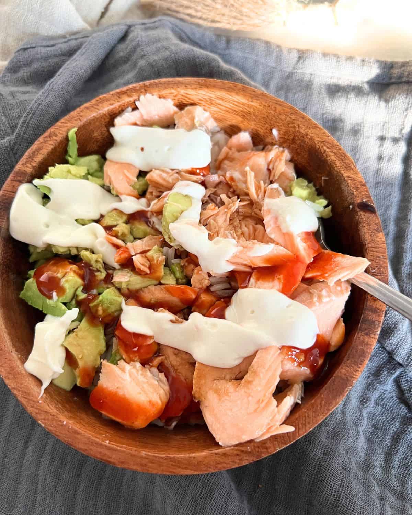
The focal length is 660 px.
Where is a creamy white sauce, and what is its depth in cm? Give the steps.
Pixel: (231, 331)
Endpoints: (125, 328), (317, 325)
Span in the image = √((317 − 125)² + (328 − 325)²) = 192 px
Actual span ≈ 8.6 cm
Depth = focal length × actual span / span in the image = 660 × 8.6 / 192 = 29.6 cm
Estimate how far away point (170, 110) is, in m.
0.35
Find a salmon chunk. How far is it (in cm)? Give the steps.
Pixel: (243, 398)
Endpoints: (200, 407), (300, 386)
Span in the image = √((300 − 200)² + (407 − 386)²) = 102 px
Actual span ≈ 4.5 cm
Depth = focal length × actual span / span in the image = 660 × 4.5 / 102 = 29.1 cm
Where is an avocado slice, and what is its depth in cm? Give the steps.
Pixel: (86, 350)
Endpoints: (84, 387), (87, 317)
Span in the image = √((87 − 84)² + (387 − 317)²) = 70 px
Actual span ≈ 3.3 cm
Depth = focal length × actual span / span in the image = 660 × 3.3 / 70 = 31.1 cm
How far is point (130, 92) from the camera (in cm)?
34.9
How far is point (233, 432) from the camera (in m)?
0.29
